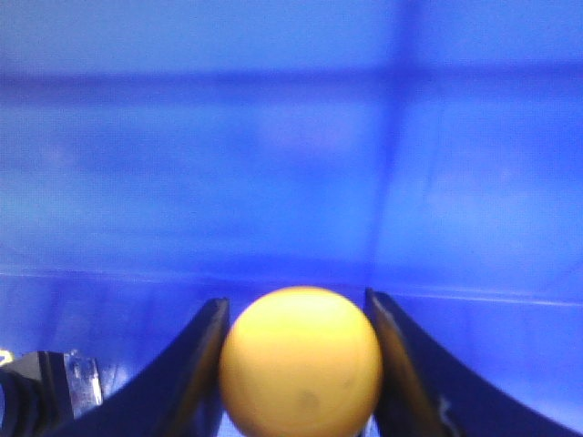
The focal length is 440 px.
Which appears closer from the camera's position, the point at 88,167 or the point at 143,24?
the point at 143,24

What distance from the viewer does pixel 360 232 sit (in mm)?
121

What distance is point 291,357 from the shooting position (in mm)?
84

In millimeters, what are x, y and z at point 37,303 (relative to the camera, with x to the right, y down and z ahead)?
(-109, 40, 190)

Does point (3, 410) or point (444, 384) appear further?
point (3, 410)

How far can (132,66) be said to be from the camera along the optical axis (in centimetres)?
6.8

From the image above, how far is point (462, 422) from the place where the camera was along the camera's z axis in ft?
0.207

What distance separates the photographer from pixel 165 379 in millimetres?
78

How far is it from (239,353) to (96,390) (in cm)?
11.5

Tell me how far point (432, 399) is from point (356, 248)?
0.215ft

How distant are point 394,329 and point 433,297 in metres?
0.084

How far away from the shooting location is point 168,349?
3.48 inches

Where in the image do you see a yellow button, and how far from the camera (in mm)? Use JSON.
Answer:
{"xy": [301, 365], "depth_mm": 83}

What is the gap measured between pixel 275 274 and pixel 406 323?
0.076 metres

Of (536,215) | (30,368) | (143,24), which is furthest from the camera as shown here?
(30,368)

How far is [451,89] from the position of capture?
6.7 cm

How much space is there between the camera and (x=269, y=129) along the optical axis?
0.081 meters

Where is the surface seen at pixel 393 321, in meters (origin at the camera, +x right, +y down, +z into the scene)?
(0.021, 0.024, 0.096)
